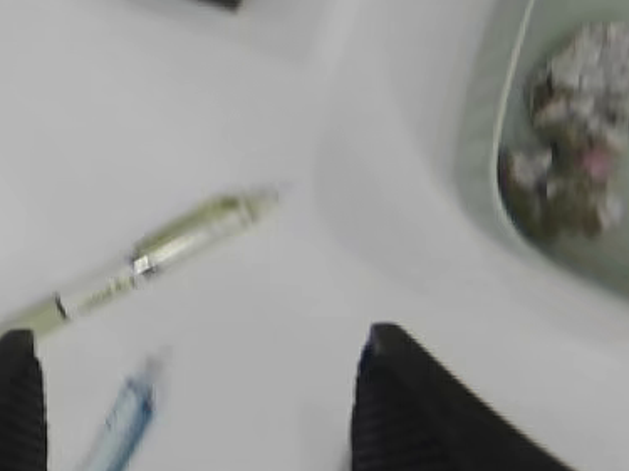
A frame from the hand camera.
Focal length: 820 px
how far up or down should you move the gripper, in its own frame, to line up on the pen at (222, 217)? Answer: Down: 73 millimetres.
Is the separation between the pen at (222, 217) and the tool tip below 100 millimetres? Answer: No.
